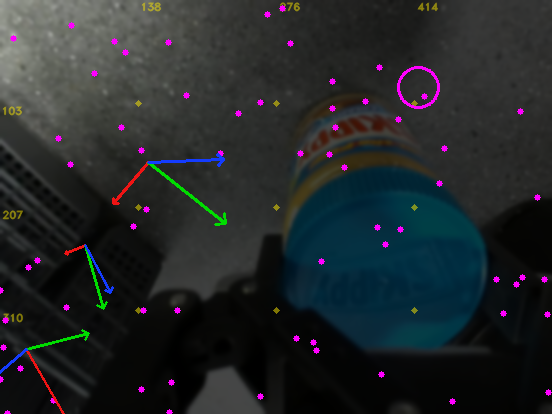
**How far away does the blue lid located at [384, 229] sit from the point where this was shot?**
That's 5.7 inches.

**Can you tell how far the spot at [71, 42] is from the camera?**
9.9 inches from the camera.

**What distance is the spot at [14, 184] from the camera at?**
I'd say 9.6 inches.

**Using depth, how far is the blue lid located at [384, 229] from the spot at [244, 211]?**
It comes to 6.5 inches.

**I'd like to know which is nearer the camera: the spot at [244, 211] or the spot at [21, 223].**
That would be the spot at [21, 223].

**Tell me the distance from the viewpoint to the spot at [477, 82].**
Roughly 9.7 inches from the viewpoint.

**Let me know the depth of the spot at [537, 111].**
9.9 inches.

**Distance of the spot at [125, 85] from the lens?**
Roughly 10.3 inches.

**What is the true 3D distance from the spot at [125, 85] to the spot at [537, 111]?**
approx 9.9 inches

